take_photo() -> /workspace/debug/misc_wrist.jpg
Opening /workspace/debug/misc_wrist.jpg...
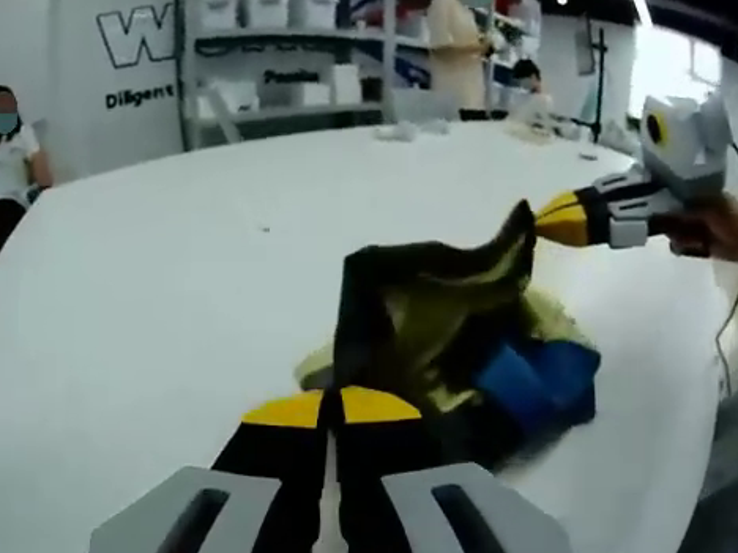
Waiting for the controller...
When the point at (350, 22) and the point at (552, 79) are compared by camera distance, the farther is the point at (552, 79).
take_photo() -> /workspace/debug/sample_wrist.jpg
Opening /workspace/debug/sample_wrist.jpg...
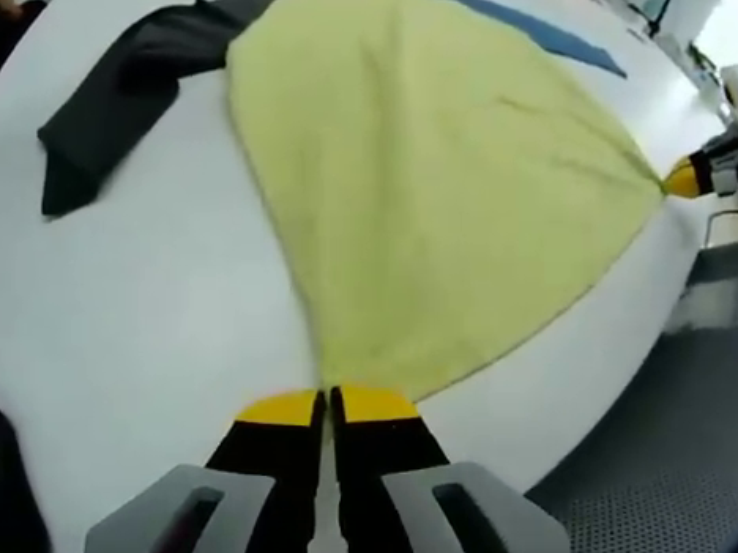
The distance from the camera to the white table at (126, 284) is 0.12 m.
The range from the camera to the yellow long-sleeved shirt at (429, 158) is 0.18 m.
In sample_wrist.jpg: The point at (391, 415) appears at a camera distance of 0.10 m.
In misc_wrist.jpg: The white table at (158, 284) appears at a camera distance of 0.32 m.
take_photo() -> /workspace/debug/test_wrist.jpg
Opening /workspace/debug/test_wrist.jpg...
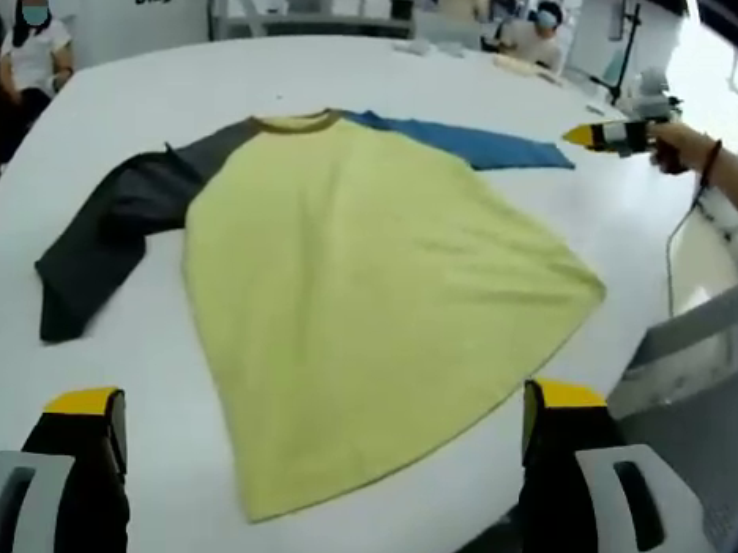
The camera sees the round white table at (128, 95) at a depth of 0.44 m.
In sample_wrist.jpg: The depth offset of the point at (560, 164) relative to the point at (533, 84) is -0.04 m.
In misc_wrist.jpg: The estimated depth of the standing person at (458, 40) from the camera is 1.44 m.
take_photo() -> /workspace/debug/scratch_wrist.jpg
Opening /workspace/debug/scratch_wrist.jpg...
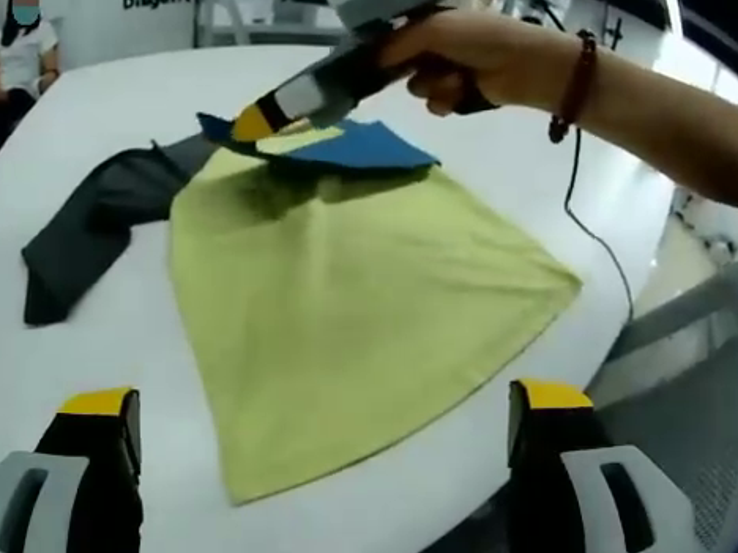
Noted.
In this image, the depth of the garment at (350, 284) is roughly 0.26 m.
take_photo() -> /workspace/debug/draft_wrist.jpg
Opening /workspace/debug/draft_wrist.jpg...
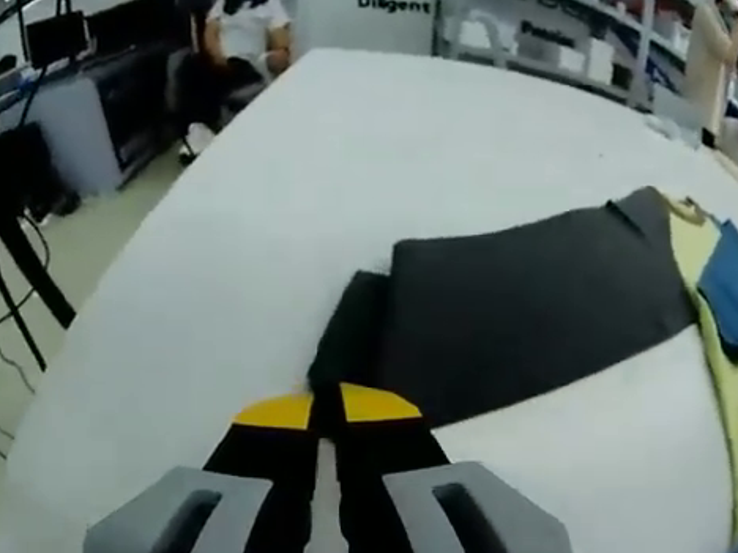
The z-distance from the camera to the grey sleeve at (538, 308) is 0.17 m.
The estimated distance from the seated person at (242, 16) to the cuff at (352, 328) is 1.94 m.
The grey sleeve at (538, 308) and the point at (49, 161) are 2.24 m apart.
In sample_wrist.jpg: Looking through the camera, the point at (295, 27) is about 0.22 m away.
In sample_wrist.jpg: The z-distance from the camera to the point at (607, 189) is 0.21 m.
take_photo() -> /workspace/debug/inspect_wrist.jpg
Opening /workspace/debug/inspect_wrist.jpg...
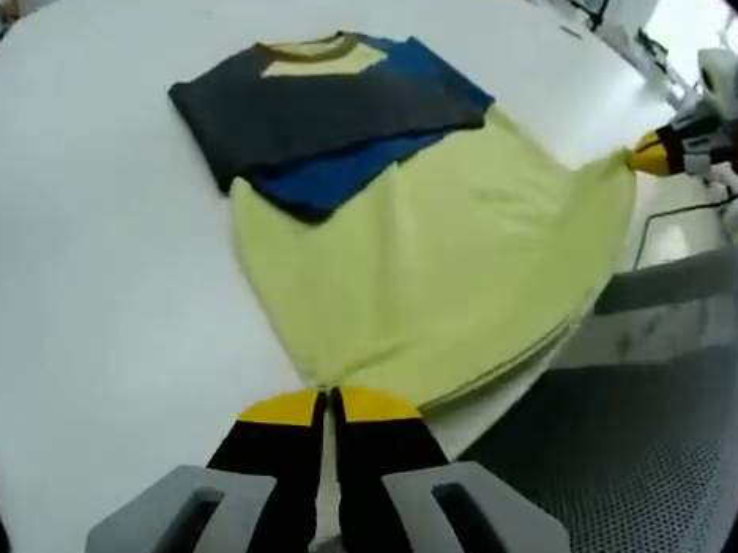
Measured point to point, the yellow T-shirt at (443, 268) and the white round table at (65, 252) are 0.28 m apart.
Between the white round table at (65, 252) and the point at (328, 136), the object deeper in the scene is the point at (328, 136).
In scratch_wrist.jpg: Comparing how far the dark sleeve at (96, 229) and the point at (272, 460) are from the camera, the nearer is the point at (272, 460).
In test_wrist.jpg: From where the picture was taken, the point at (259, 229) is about 0.27 m away.
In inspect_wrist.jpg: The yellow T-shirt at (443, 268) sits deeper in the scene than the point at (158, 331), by 0.06 m.
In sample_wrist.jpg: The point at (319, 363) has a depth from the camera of 0.13 m.
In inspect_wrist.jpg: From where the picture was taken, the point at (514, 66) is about 0.45 m away.
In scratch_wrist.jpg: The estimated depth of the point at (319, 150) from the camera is 0.38 m.
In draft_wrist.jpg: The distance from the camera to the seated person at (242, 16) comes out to 1.31 m.
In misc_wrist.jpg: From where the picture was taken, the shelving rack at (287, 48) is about 2.22 m away.
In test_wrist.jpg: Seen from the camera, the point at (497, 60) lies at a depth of 1.12 m.
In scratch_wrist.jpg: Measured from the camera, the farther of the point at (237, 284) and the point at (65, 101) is the point at (65, 101).
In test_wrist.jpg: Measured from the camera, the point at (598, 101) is 1.27 m away.
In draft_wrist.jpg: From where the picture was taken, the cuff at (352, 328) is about 0.15 m away.
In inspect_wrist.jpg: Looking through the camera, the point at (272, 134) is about 0.24 m away.
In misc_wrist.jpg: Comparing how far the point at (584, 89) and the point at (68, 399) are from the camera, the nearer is the point at (68, 399).
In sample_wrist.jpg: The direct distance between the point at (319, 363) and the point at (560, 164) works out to 0.21 m.
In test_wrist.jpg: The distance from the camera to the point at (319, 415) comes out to 0.19 m.
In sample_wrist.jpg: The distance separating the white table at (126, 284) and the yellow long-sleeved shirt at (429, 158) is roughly 0.17 m.
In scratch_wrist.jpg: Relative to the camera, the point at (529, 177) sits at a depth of 0.51 m.
